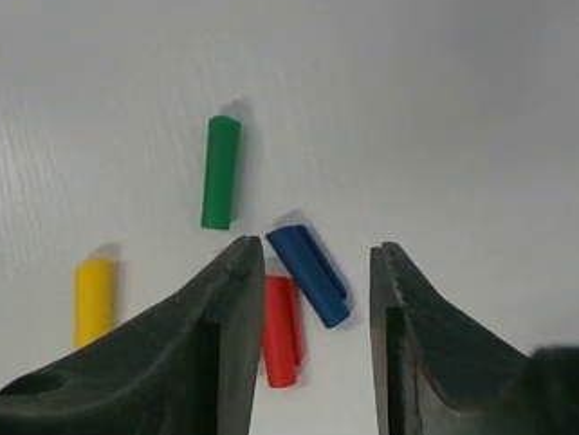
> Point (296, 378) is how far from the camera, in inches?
Maybe 10.4 in.
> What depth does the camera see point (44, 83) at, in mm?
It's roughly 283 mm from the lens.
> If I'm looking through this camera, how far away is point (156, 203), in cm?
Somewhere near 27.7 cm.
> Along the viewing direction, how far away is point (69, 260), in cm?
28.1 cm.
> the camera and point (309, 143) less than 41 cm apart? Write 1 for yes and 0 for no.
1
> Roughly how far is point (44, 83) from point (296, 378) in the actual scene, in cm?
Somewhere around 15.0 cm.
